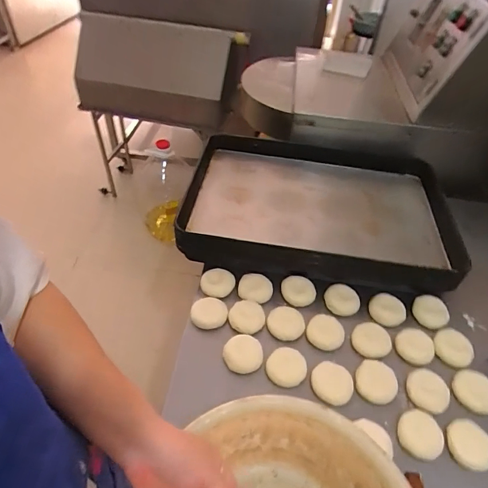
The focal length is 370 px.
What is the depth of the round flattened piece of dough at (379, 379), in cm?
64.6
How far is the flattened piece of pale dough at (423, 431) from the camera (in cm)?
58.8
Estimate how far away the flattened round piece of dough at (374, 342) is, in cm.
70.3
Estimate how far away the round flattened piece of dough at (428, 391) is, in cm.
64.1
